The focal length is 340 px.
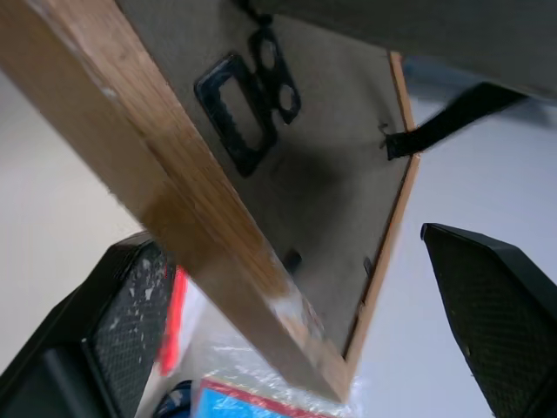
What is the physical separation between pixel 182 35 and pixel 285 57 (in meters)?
0.038

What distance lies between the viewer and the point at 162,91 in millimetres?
69

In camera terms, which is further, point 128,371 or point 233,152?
point 233,152

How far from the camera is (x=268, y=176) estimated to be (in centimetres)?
10.7

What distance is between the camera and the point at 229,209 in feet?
0.260

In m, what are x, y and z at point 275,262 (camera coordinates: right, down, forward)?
(0.000, 0.015, 0.093)

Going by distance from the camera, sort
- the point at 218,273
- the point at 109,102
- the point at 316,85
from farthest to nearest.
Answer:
the point at 316,85 > the point at 218,273 > the point at 109,102

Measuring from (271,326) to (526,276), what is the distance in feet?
0.196

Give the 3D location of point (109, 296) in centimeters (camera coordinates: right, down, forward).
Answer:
(-3.0, 1.6, 6.2)

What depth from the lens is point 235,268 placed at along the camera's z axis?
0.081 meters

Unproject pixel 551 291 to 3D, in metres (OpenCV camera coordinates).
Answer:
(0.054, 0.016, 0.066)

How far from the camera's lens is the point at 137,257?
0.234ft

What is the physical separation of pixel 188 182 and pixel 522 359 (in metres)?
0.072

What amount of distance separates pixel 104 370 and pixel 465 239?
0.083m

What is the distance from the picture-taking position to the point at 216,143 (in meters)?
0.089

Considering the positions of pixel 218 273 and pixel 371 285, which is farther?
pixel 371 285

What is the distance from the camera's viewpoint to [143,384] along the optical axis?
75 mm

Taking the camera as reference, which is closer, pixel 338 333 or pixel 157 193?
pixel 157 193

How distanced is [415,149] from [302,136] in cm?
11.0

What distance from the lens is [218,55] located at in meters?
0.092

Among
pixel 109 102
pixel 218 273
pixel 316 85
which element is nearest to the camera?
pixel 109 102

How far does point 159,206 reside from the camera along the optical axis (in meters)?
0.072
